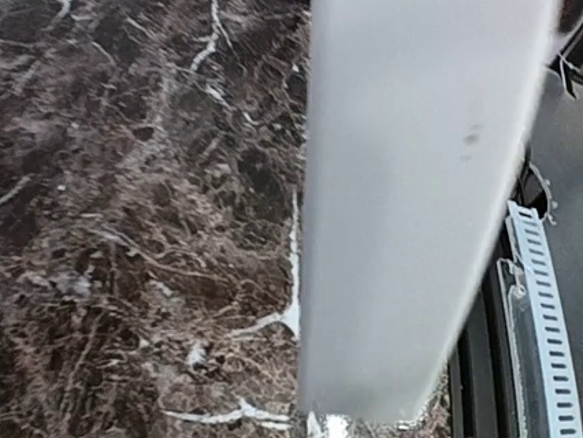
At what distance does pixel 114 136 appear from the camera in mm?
335

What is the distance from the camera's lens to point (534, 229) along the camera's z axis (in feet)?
1.323

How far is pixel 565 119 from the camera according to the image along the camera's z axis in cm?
55.2

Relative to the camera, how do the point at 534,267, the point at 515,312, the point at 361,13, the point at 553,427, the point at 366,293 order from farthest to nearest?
the point at 534,267
the point at 515,312
the point at 553,427
the point at 366,293
the point at 361,13

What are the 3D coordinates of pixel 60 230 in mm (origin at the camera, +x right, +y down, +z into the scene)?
(-150, 7, 281)

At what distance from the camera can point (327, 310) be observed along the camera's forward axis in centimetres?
7.9

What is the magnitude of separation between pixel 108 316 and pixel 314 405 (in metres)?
0.199

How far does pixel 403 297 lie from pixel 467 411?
26.0 cm

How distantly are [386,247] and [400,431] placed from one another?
0.241 meters

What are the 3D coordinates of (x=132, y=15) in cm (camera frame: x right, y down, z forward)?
(-16.2, -20.5, 42.8)

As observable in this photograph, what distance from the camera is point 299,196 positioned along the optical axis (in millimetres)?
350

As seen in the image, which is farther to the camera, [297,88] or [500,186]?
[297,88]

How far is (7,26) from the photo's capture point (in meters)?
0.375

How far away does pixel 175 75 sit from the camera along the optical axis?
391 millimetres

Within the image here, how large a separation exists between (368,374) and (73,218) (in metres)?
0.257

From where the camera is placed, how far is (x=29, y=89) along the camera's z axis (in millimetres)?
339

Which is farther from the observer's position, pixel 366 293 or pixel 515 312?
pixel 515 312

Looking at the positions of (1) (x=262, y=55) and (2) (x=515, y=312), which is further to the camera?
(1) (x=262, y=55)

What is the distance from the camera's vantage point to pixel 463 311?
77 mm

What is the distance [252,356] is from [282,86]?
0.252 meters

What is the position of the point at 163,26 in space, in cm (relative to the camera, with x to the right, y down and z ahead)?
(-12.8, -19.0, 42.9)

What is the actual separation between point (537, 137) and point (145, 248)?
1.479ft

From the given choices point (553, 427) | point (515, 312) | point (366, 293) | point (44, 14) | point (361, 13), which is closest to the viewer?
point (361, 13)
